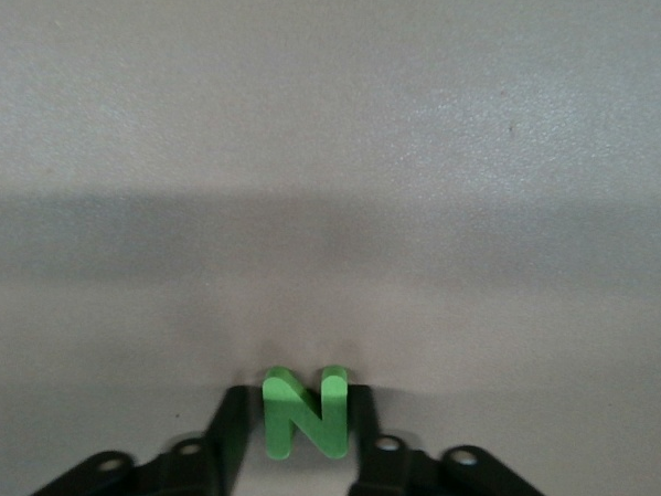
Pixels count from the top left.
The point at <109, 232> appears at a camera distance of 14.8 centimeters.
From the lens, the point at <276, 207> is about 14.6 centimeters away.
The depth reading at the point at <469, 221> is 14.6 centimeters.
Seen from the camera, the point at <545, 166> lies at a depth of 14.4 centimeters.
